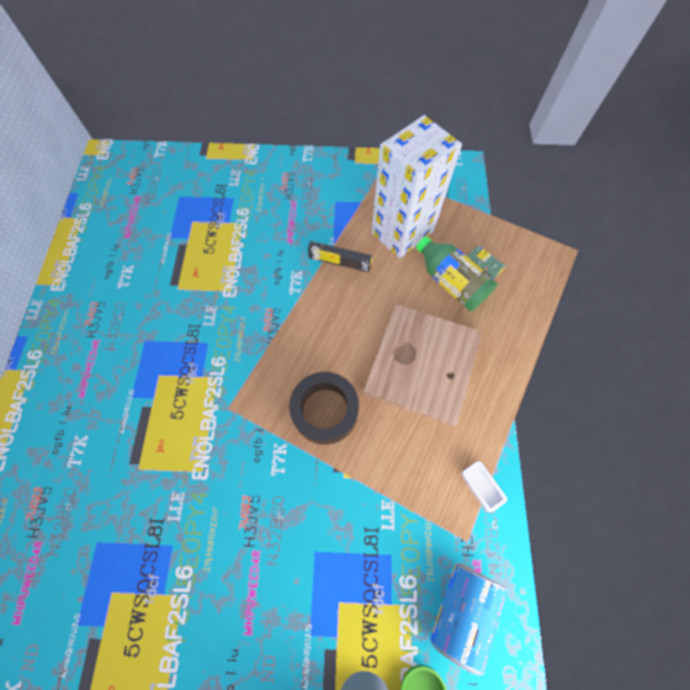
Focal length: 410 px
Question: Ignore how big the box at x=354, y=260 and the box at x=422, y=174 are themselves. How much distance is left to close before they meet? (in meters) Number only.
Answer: 0.05

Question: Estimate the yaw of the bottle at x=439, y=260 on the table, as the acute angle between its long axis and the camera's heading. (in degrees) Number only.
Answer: 41

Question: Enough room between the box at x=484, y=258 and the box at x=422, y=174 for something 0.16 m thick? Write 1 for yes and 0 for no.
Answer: 0

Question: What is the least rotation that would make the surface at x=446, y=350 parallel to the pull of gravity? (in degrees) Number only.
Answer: 90

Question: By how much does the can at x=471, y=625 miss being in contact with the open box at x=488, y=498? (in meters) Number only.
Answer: 0.09

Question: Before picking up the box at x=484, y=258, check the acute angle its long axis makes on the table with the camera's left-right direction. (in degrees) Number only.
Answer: 44

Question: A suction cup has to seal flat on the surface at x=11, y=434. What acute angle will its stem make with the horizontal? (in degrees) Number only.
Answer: 90

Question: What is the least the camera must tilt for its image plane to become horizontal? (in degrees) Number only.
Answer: 22

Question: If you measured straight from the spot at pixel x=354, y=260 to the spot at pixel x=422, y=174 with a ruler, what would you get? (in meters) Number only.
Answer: 0.21

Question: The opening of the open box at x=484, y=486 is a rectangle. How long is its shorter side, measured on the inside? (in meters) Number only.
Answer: 0.03

